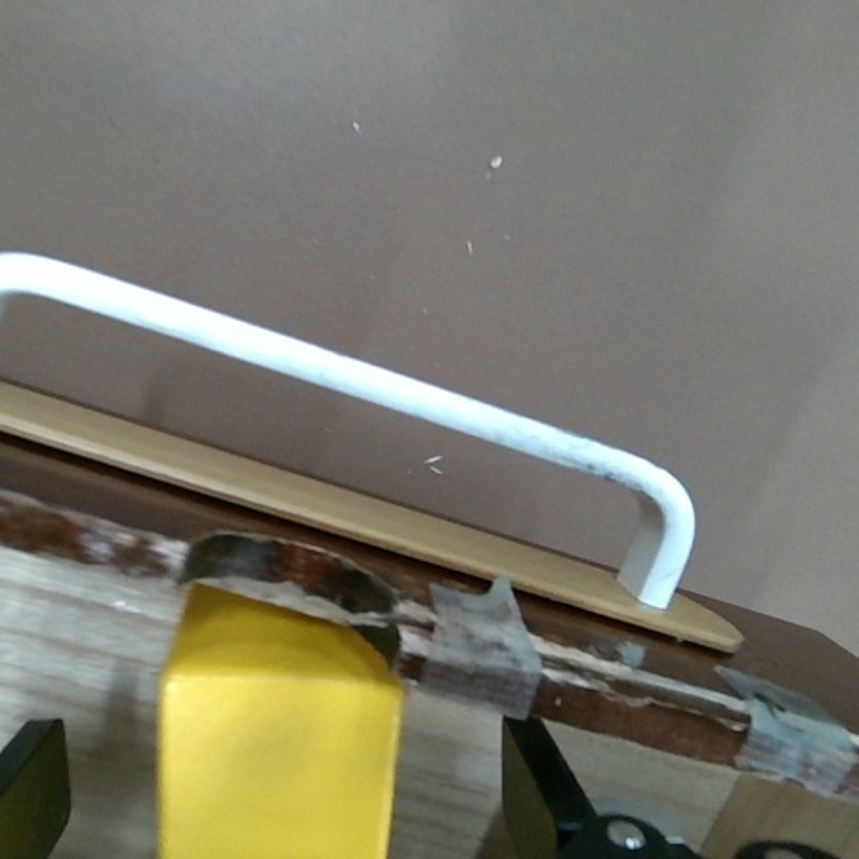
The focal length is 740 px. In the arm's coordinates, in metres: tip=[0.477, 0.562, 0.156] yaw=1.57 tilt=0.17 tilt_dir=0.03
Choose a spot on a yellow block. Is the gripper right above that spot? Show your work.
Yellow block: at (279, 737)
Going straight down, the gripper lands at: (286, 730)
Gap right in the picture ≈ 0.001 m
Gap up in the picture ≈ 0.021 m
Picture right, in the arm's axes = (cos(yaw), sin(yaw)) = (cos(1.57), sin(1.57)) = (0.001, 1.000)
Picture up, in the arm's axes = (-sin(yaw), cos(yaw)) = (-1.000, 0.001)
Move = gap right × picture right + gap up × picture up = 0.001 × (0.001, 1.000) + 0.021 × (-1.000, 0.001) = (-0.021, 0.001) m
New position = tip + move = (0.477, 0.562) + (-0.021, 0.001) = (0.456, 0.563) m
Length of the move = √((-0.021)² + 0.001²) = 0.021 m
Lined up (within 0.02 m)? 0.021 ≥ 0.02, so no
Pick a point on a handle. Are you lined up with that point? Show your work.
Handle: at (314, 373)
Going straight down, the gripper lands at: (286, 730)
Gap right in the picture ≈ 0.008 m
Gap up in the picture ≈ 0.079 m
Picture right, in the arm's axes = (cos(yaw), sin(yaw)) = (cos(1.57), sin(1.57)) = (0.001, 1.000)
Picture up, in the arm's axes = (-sin(yaw), cos(yaw)) = (-1.000, 0.001)
Move = gap right × picture right + gap up × picture up = 0.008 × (0.001, 1.000) + 0.079 × (-1.000, 0.001) = (-0.079, 0.008) m
New position = tip + move = (0.477, 0.562) + (-0.079, 0.008) = (0.398, 0.570) m
Length of the move = √((-0.079)² + 0.008²) = 0.079 m
Lined up (within 0.02 m)? 0.079 ≥ 0.02, so no
